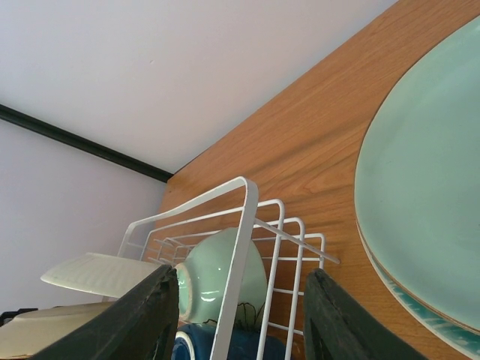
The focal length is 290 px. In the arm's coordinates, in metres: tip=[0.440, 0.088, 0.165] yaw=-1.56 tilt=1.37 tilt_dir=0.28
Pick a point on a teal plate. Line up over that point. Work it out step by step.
Teal plate: at (417, 175)
Spot straight below the gripper: (448, 342)
Gap right in the picture ≈ 0.025 m, ignoring height (the point only appears left of the landing spot because of the viewpoint)
Gap up in the picture ≈ 0.103 m
Picture right, in the arm's axes = (cos(yaw), sin(yaw)) = (cos(-1.56), sin(-1.56)) = (0.011, -1.000)
Picture up, in the arm's axes = (-sin(yaw), cos(yaw)) = (1.000, 0.011)
Move = gap right * picture right + gap up * picture up = 0.025 * (0.011, -1.000) + 0.103 * (1.000, 0.011) = (0.103, -0.024) m
Goal = tip + move = (0.440, 0.088) + (0.103, -0.024) = (0.543, 0.064) m
Length of the move = sqrt(0.103^2 + (-0.024)^2) = 0.106 m
Lined up to begin with (within 0.02 m)? 0.106 >= 0.02, so no
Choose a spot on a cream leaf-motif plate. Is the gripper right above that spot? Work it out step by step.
Cream leaf-motif plate: at (100, 274)
Spot straight below the gripper: (448, 342)
Gap right in the picture ≈ -0.258 m
Gap up in the picture ≈ 0.099 m
Picture right, in the arm's axes = (cos(yaw), sin(yaw)) = (cos(-1.56), sin(-1.56)) = (0.011, -1.000)
Picture up, in the arm's axes = (-sin(yaw), cos(yaw)) = (1.000, 0.011)
Move = gap right * picture right + gap up * picture up = -0.258 * (0.011, -1.000) + 0.099 * (1.000, 0.011) = (0.096, 0.259) m
Goal = tip + move = (0.440, 0.088) + (0.096, 0.259) = (0.536, 0.347) m
Length of the move = sqrt(0.096^2 + 0.259^2) = 0.276 m
Lined up (within 0.02 m)? 0.276 >= 0.02, so no
